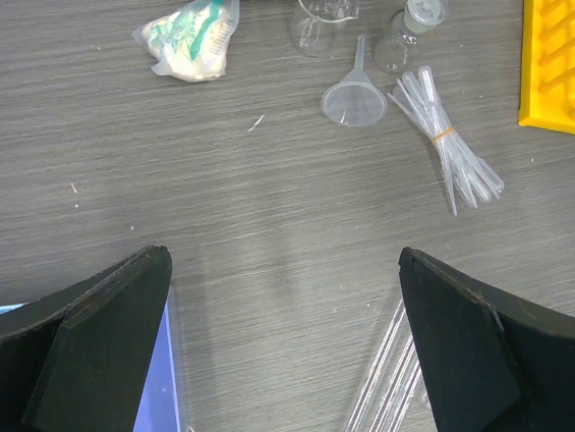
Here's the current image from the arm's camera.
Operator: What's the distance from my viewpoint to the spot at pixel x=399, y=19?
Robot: Depth: 37.6cm.
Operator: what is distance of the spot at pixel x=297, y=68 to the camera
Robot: Around 42.2cm.
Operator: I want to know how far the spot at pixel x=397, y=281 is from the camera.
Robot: Its depth is about 40.2cm.
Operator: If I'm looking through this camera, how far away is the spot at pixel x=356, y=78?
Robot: It's about 38.9cm away.
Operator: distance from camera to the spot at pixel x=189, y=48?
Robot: 38.4cm from the camera.
